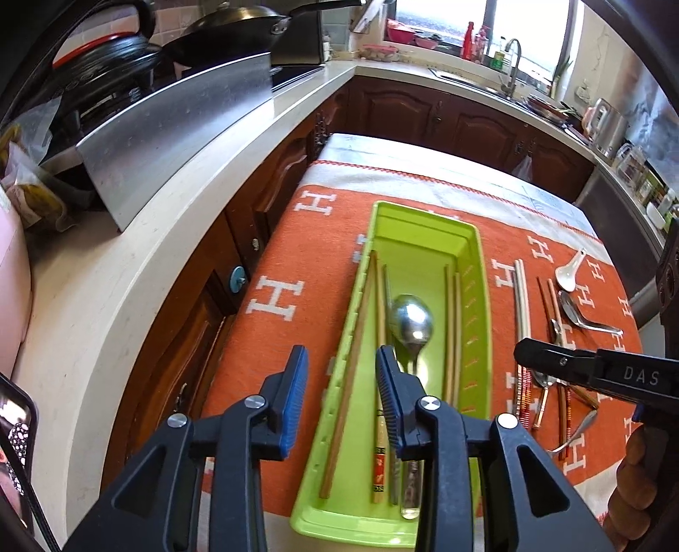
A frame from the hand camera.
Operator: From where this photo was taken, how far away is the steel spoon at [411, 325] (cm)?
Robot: 21.7 cm
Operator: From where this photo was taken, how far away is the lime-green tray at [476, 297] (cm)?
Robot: 21.7 cm
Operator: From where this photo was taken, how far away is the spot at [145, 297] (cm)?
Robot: 14.6 cm
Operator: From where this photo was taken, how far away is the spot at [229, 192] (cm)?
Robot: 23.1 cm
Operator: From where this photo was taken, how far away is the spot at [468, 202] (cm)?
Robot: 35.7 cm
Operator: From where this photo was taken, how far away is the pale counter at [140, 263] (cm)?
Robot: 14.1 cm
